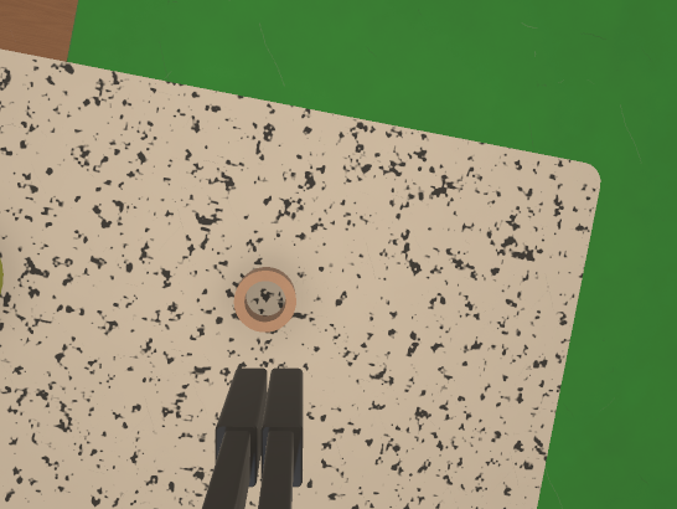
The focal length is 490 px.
Counting only the direction the gripper points, the roll of tape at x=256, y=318 is ahead of the jaw tips by 22.6 centimeters.
In this image, the roll of tape sits on the gripper's left.
Looking down the gripper's axis, the fingertips are behind the spot at x=149, y=1 by 24.6 centimeters.
To aim the arm at the spot at x=149, y=1, jog it 10.9 centimeters left and 20.7 centimeters up.
